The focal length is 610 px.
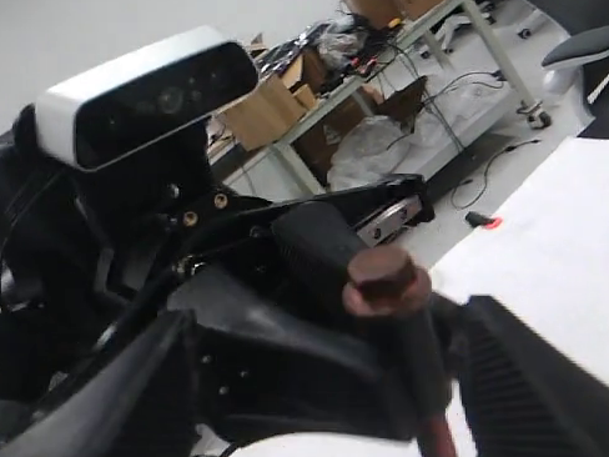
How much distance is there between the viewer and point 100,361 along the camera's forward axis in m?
0.201

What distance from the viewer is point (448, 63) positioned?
5.512 ft

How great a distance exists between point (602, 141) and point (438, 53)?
3.621ft

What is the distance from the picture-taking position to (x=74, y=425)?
0.082 m

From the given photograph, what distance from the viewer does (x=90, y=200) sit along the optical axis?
0.800ft

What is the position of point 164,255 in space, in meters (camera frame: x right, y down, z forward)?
(-0.053, 0.010, 0.235)

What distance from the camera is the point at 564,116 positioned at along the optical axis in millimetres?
1463

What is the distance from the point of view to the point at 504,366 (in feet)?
0.299

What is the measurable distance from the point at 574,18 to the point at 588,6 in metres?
0.035

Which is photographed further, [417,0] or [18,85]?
[18,85]

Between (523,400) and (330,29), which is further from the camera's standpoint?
(330,29)

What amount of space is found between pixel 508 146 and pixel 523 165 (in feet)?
0.406

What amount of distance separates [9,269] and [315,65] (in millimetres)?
1352

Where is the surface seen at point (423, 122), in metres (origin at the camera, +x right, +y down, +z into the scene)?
(0.331, -0.293, 1.665)

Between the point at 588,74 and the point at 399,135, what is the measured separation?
26.99 inches

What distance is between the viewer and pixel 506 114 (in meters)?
1.671

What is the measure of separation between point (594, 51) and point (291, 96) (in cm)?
74.6

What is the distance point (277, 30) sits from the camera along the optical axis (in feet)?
7.809

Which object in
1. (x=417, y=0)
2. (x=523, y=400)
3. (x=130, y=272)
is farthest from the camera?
(x=417, y=0)

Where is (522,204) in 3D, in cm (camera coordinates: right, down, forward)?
(24.4, -2.7, 67.6)

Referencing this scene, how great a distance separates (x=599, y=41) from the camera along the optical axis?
2.953ft

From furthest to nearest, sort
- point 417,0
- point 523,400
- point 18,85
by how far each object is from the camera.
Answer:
point 18,85 → point 417,0 → point 523,400

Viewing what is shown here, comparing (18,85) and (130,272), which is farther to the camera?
(18,85)
